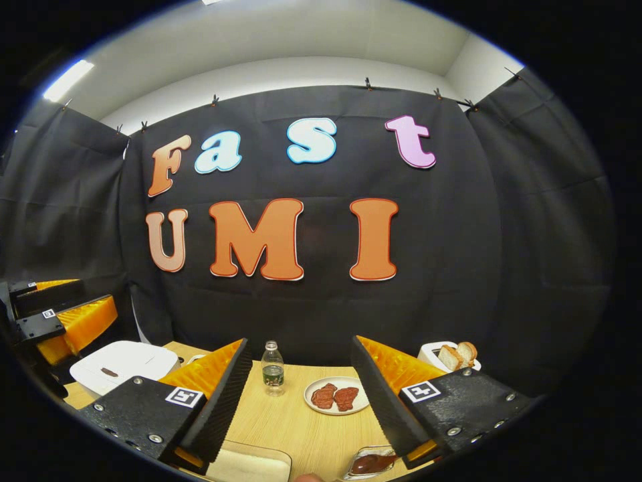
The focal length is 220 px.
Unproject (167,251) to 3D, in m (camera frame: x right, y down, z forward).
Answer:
(-0.646, 0.047, 0.736)

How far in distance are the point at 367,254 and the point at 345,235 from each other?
10.0 cm

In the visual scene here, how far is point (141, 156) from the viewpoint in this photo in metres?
0.74

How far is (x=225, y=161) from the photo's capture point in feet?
2.36

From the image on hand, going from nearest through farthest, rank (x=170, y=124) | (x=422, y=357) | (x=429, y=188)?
(x=422, y=357) < (x=429, y=188) < (x=170, y=124)

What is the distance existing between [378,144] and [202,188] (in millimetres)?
695

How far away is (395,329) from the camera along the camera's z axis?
66.8 cm

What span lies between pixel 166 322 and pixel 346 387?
2.751 ft

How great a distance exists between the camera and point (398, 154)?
69.0 cm

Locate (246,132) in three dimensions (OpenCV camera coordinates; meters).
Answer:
(-0.284, -0.497, 0.721)

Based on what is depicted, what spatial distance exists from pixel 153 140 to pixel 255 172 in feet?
2.37

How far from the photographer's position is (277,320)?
69.5 centimetres

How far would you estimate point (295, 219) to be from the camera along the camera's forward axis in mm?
696

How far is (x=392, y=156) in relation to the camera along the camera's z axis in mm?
690

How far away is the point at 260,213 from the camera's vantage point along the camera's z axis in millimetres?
707

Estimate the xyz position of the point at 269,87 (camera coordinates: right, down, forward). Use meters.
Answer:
(-0.212, -0.841, 0.751)

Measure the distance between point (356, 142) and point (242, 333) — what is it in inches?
36.07

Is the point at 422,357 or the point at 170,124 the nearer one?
the point at 422,357

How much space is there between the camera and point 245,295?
2.314ft

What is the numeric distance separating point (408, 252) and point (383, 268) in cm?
10.7

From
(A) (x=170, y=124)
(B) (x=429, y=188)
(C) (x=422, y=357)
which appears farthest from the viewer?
(A) (x=170, y=124)

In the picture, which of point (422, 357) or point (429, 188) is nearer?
point (422, 357)
